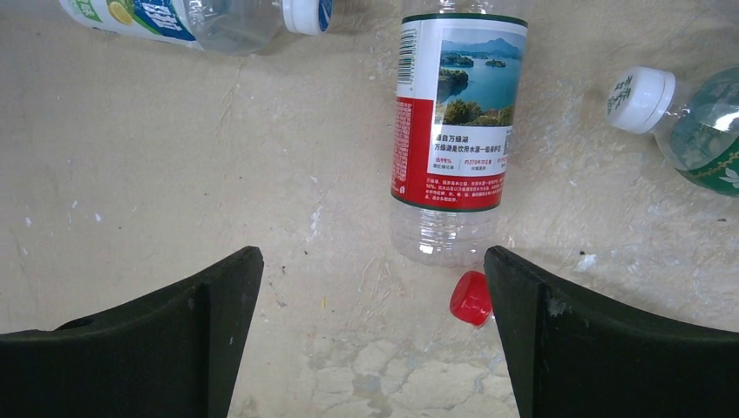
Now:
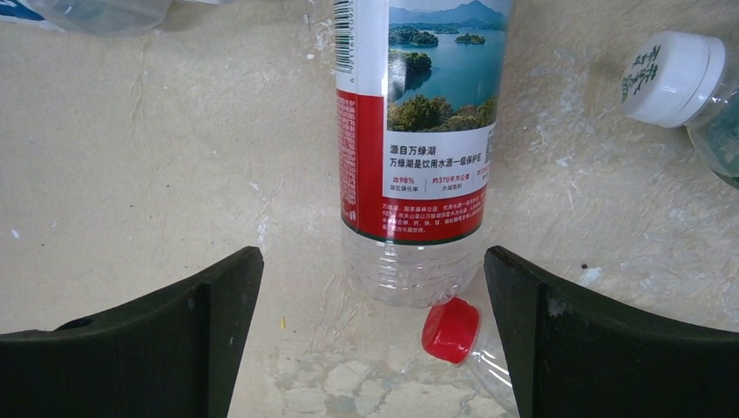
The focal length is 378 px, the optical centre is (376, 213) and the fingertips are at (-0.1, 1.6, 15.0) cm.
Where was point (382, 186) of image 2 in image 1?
[427, 165]
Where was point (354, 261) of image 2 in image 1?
[399, 229]
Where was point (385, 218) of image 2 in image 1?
[428, 189]
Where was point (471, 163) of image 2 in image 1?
[493, 152]
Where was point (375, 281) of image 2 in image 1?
[416, 241]
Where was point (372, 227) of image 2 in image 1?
[417, 197]
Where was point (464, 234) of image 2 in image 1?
[487, 207]
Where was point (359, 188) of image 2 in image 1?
[409, 167]
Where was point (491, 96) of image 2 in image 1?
[509, 105]
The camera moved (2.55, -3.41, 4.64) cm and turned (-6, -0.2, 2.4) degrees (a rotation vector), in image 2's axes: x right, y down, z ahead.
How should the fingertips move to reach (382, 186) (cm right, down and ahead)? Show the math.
In image 1: (427, 165)
Lens distortion: small
Corrected for the turn = (427, 165) rotated by (6, 0.2, -2.4) degrees = (426, 122)
Parallax in y = 122 - 186 = -64 px
Pixels from centre = 122 - 213 = -91 px
Depth = (focal length * move down - pixels from centre * move ahead) / parallax = (378 * (-3.41) - (-91) * 4.64) / (-64) = (-1288.98 - (-422.24)) / (-64) = -866.74 / (-64) = 13.5 cm
Right of the camera = (x - centre x) * depth / focal length = (382 - 376) * 13.5 / 378 = 0.2 cm
Down from the camera = (y - centre y) * depth / focal length = (186 - 213) * 13.5 / 378 = -1.0 cm
Offset = (right, down, depth) - fingertips = (0.2, -1.0, 13.5) - (-0.1, 1.6, 15.0) = (0.3, -2.6, -1.5) cm
Between the fingers? no
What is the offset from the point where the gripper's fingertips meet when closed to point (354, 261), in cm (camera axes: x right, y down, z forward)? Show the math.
In image 1: (399, 229)
Lens distortion: small
Corrected for the turn = (399, 229) rotated by (6, 0.2, -2.4) degrees = (400, 188)
Parallax in y = 188 - 261 = -73 px
Pixels from centre = 188 - 213 = -25 px
Depth = (focal length * move down - pixels from centre * move ahead) / parallax = (378 * (-3.41) - (-25) * 4.64) / (-73) = (-1288.98 - (-116)) / (-73) = -1172.98 / (-73) = 16.1 cm
Right of the camera = (x - centre x) * depth / focal length = (354 - 376) * 16.1 / 378 = -0.9 cm
Down from the camera = (y - centre y) * depth / focal length = (261 - 213) * 16.1 / 378 = 2.0 cm
Offset = (right, down, depth) - fingertips = (-0.9, 2.0, 16.1) - (-0.1, 1.6, 15.0) = (-0.8, 0.4, 1.1) cm
Between the fingers? maybe
